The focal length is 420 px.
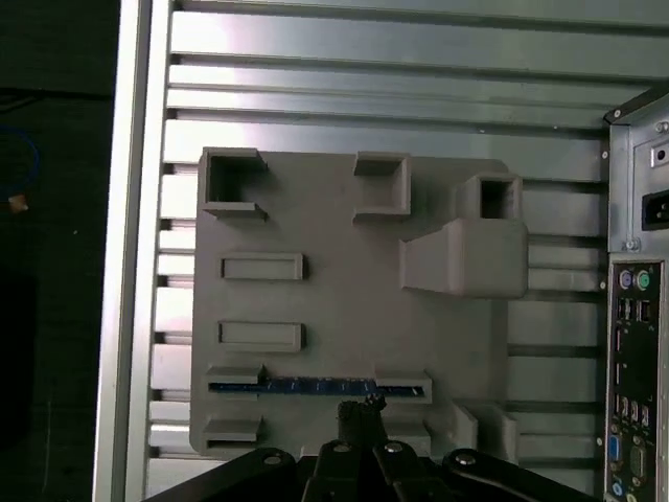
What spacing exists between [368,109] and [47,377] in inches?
45.51

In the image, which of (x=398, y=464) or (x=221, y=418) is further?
(x=221, y=418)

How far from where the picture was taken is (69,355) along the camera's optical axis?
3.482 ft

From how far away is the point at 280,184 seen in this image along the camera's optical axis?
0.938 feet

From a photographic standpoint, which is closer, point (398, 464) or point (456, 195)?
point (398, 464)

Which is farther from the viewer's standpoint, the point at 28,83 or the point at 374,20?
the point at 28,83

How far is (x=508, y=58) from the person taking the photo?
299 millimetres

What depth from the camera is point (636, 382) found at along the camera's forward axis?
25.6 centimetres

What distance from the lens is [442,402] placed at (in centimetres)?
28.4

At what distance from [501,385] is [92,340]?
3.548ft

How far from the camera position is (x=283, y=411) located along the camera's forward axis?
281 millimetres

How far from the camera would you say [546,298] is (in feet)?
0.969

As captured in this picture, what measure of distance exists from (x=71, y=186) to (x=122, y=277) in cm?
98.3

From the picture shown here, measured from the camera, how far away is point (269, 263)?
0.901 feet

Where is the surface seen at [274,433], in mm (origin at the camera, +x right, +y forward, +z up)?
(-40, 281, -120)

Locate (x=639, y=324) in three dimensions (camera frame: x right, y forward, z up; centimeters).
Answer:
(19.1, 25.5, -4.3)

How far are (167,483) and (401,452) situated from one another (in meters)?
0.236
